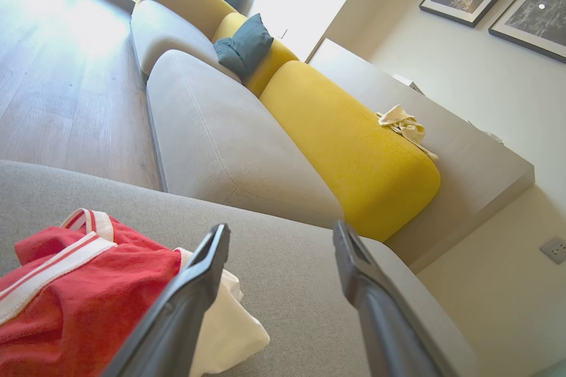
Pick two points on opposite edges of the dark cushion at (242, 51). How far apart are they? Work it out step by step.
True size ≈ 32.2 cm
Opposite edges: (223, 65), (268, 33)
Apparent size = √((268 - 223)² + (65 - 33)²) = 55 px
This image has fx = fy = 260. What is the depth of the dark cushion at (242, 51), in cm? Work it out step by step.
Distance = focal length × true size / apparent size = 260 × 32.2 / 55 = 152.2 cm
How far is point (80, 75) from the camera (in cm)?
116.8
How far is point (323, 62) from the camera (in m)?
1.634
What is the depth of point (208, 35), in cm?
217.1
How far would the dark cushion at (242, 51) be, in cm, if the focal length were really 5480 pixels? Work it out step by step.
Distance = focal length × true size / apparent size = 5480 × 32.2 / 55 = 3208.3 cm
